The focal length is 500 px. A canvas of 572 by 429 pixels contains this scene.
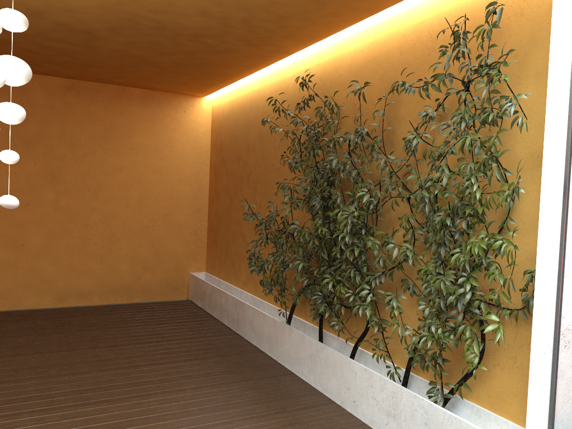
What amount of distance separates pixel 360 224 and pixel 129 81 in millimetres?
4290

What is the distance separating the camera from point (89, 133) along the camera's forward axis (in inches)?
260

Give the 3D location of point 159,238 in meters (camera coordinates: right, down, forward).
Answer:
(-1.82, 0.35, 7.12)

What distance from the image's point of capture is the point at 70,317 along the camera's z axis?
604 cm

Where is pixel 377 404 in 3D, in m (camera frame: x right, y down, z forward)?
(0.63, 1.31, 3.42)

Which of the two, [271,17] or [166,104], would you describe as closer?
[271,17]

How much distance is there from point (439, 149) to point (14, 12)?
7.46ft

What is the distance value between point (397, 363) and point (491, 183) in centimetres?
150

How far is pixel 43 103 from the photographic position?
20.8ft

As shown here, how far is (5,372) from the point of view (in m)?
4.17

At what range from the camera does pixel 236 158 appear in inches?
255

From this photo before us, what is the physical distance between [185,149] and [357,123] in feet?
12.2

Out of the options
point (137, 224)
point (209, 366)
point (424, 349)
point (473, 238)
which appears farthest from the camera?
point (137, 224)

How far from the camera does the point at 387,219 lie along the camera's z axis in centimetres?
375

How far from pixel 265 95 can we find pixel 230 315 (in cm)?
261

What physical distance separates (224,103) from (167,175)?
1.32 m

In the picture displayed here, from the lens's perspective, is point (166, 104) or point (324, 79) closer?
point (324, 79)

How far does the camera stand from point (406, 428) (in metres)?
3.15

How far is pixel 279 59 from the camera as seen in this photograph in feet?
16.7

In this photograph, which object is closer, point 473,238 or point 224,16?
point 473,238

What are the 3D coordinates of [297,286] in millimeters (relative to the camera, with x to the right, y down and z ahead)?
(115, 725, 4962)

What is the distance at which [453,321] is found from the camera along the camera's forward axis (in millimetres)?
3153

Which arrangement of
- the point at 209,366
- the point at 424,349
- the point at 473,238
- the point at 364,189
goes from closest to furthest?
the point at 473,238 < the point at 424,349 < the point at 364,189 < the point at 209,366
